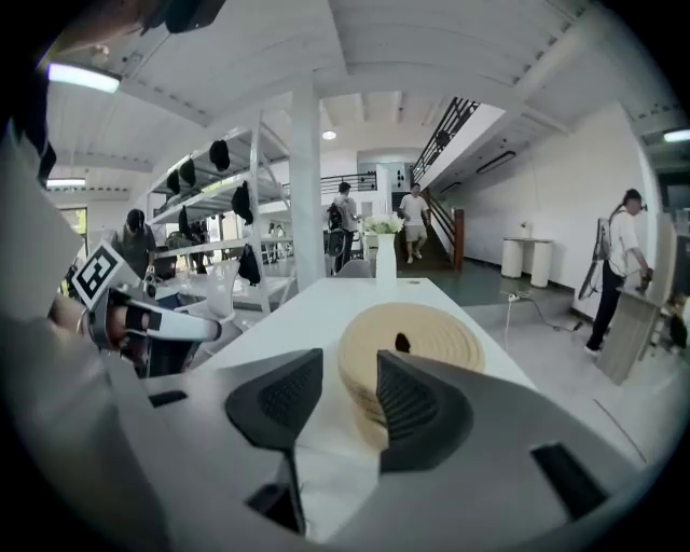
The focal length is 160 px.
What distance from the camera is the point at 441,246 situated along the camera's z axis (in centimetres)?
367.4

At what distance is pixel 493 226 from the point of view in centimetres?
291.8

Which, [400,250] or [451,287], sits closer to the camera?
[451,287]

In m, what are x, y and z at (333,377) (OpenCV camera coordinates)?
(-0.025, 0.175, 0.242)

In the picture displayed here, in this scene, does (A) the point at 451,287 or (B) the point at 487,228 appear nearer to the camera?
(A) the point at 451,287

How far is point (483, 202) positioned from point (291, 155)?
425.2cm

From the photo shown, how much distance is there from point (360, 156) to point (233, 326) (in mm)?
7209

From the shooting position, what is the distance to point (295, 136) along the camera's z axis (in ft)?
3.984

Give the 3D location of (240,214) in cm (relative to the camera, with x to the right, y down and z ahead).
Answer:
(-69.1, -37.6, 89.6)

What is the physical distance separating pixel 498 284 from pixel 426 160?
15.571 ft

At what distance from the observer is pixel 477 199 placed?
3.319 m

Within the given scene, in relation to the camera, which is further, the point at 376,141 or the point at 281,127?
the point at 376,141

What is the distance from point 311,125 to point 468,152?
9.534 feet

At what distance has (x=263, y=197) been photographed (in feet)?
4.578

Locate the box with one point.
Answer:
(415, 350)

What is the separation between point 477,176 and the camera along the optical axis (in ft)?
10.166

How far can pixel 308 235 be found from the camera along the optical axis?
1381mm

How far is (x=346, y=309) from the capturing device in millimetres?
511
